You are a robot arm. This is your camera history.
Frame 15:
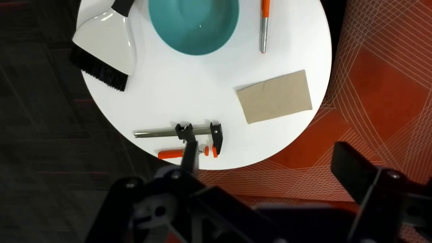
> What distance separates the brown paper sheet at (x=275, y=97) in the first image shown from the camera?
approx. 613mm
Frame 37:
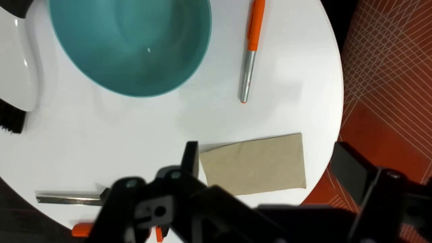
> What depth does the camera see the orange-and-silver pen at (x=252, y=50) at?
approx. 327mm
